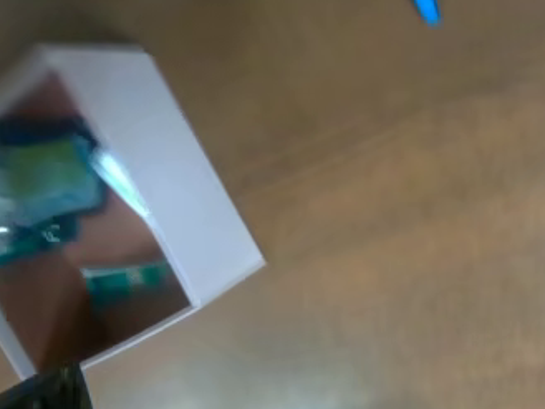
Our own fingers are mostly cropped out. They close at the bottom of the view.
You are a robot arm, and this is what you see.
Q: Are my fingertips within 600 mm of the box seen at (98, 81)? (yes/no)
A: Yes.
